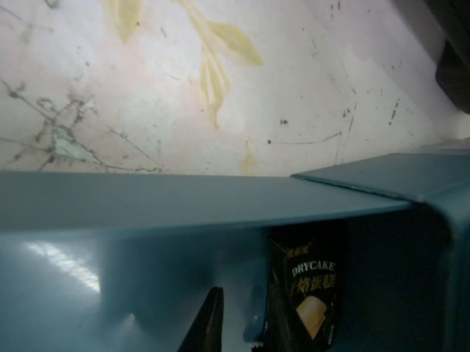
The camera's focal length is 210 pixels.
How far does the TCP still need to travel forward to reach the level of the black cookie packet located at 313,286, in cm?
1.2 cm.
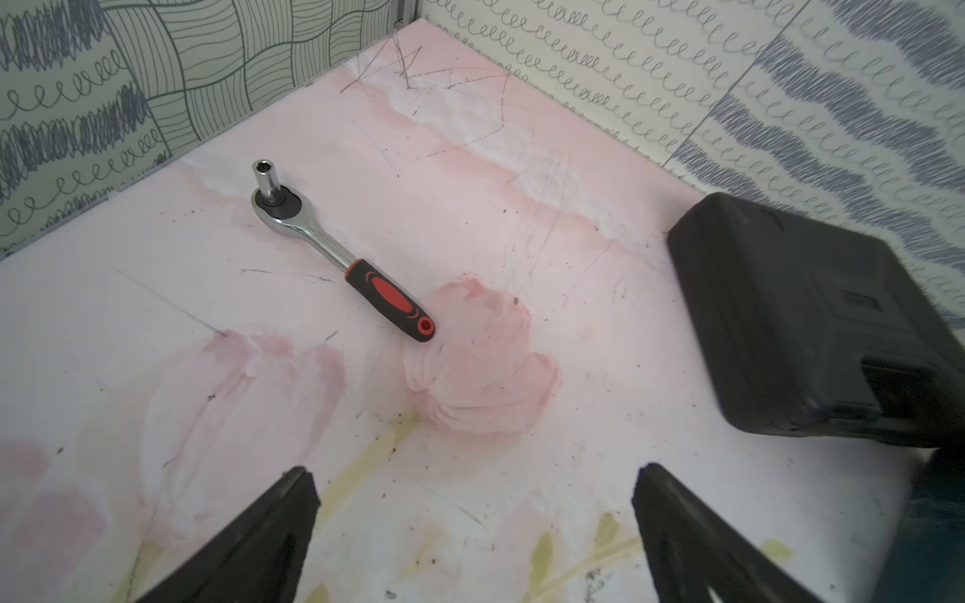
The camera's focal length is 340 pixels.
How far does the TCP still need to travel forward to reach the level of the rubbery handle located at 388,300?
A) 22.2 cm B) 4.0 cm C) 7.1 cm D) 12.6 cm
D)
